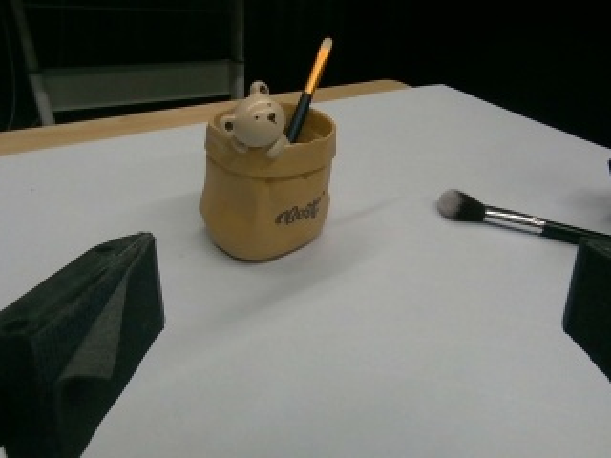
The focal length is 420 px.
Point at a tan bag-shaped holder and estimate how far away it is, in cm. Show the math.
Location: (266, 195)
Endpoints: (205, 185), (327, 185)
Size in pixels = 327 - 205 = 122 px
Physical size ≈ 7.4 cm
Depth = focal length × physical size / size in pixels = 420 × 7.4 / 122 = 25.5 cm
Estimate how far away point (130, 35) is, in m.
1.484
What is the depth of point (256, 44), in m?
2.086
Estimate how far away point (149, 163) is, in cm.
34.9
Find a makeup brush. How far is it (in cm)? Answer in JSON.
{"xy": [459, 207], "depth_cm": 32.4}
